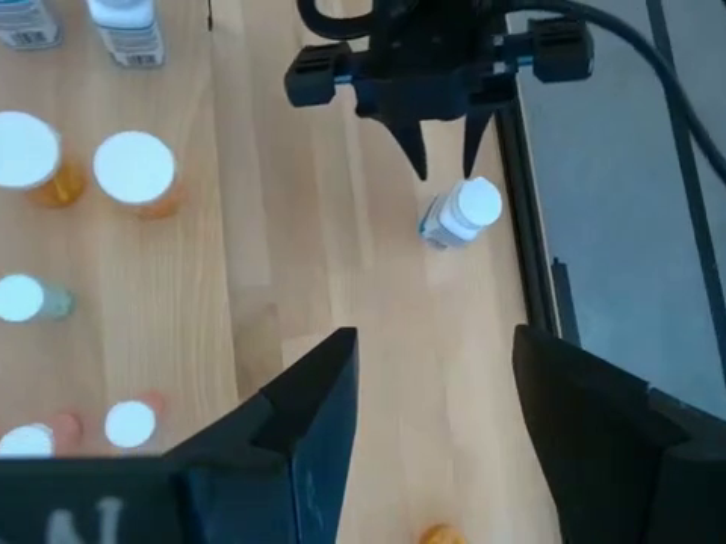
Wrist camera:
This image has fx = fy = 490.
Excluding the object nearer the right edge of the view, which one remains, the white cap at (14,142) or the white bottle at (127,46)? the white cap
Which edge of the image, left or right, should be trimmed inward to remove the white cap at (14,142) while keeping the white bottle at (127,46)? left
